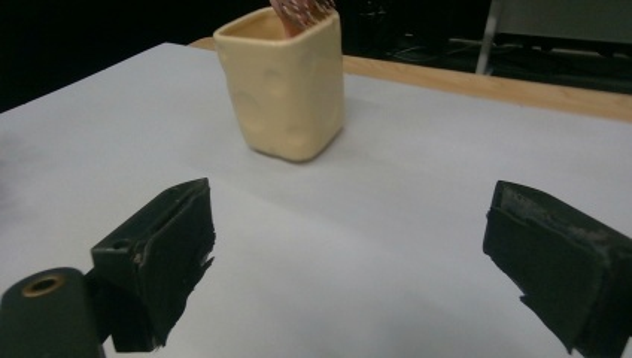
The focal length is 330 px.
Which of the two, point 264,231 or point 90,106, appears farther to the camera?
point 90,106

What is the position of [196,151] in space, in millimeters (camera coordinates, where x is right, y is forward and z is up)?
(-121, 328, 28)

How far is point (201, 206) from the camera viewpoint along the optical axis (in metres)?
0.084

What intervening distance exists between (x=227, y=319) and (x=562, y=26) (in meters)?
1.689

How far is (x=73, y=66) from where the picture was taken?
1031 millimetres

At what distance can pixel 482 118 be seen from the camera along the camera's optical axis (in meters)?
0.317

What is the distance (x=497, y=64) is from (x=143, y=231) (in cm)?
194.5

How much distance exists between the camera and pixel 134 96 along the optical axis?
17.60 inches

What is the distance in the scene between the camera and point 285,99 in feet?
0.808

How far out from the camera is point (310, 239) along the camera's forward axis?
23.1 centimetres

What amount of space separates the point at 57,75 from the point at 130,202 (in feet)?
3.365

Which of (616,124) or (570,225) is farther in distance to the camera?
(616,124)

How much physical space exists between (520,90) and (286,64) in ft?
1.016

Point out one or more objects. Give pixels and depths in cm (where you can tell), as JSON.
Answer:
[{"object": "cup", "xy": [286, 85], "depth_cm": 24.0}, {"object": "pink utensil", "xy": [300, 9]}]

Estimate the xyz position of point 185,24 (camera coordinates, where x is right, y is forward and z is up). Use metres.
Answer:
(-0.517, 1.285, 0.614)

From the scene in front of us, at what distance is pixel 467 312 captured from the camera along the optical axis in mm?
181

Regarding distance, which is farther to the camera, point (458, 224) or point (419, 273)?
point (458, 224)

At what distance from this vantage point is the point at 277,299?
199mm
